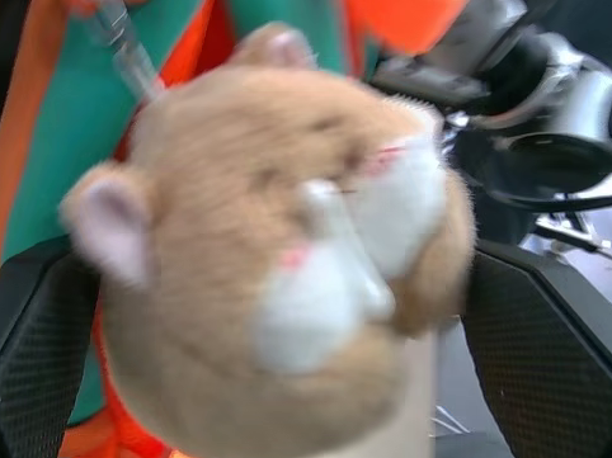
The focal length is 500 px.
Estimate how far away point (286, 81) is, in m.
0.09
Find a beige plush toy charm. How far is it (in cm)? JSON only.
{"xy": [281, 251], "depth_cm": 7.4}
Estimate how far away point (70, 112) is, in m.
0.09
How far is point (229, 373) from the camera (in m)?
0.07
